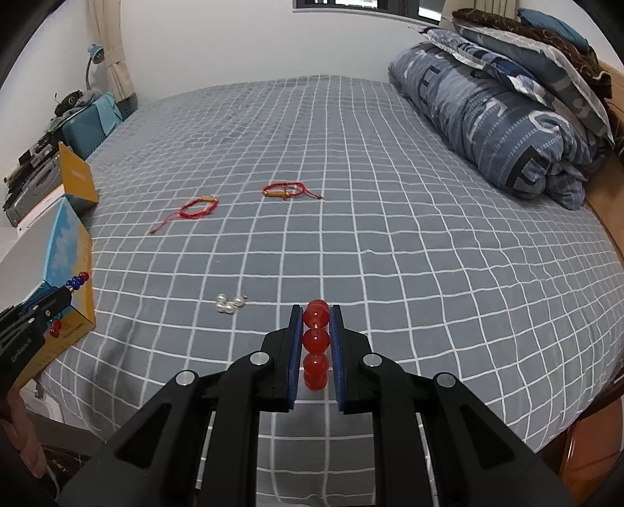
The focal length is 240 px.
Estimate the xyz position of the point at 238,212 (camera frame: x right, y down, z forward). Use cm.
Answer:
(-13.0, -6.8, 37.0)

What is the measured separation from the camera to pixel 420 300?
26.9cm

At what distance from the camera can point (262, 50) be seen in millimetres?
811

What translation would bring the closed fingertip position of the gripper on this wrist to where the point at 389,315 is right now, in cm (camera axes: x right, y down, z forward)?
(8.0, 3.3, 12.9)

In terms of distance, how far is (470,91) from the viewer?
427 millimetres

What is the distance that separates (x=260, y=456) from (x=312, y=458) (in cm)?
4.7

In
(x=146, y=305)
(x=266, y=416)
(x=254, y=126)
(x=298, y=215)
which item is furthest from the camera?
(x=254, y=126)

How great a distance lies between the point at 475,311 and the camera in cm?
25.0

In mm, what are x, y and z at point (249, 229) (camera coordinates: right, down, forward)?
(-102, -36, 343)

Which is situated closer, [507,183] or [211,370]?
[211,370]

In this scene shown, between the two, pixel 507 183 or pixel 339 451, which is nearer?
pixel 339 451

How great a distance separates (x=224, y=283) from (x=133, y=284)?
0.499 feet

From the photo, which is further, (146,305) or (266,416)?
(146,305)

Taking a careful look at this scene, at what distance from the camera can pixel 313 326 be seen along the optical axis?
111 mm

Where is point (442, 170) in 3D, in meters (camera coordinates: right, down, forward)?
(0.293, -0.198, 0.490)

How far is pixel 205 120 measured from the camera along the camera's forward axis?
2.424 feet

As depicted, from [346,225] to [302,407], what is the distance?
25.0cm

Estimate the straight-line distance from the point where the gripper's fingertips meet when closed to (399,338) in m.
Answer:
0.152

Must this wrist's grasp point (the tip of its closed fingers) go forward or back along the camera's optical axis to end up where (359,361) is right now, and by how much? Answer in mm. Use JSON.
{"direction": "back", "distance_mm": 57}

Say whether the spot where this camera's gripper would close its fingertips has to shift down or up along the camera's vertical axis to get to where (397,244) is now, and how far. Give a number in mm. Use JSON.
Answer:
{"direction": "up", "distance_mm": 50}

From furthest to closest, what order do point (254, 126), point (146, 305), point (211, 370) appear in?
1. point (254, 126)
2. point (146, 305)
3. point (211, 370)

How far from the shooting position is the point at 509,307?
0.244 metres

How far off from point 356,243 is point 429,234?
0.116 metres

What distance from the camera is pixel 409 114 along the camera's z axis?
74.8cm

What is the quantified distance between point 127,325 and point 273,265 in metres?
0.221

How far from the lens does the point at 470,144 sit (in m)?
0.480

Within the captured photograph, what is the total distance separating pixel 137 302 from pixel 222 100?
942mm
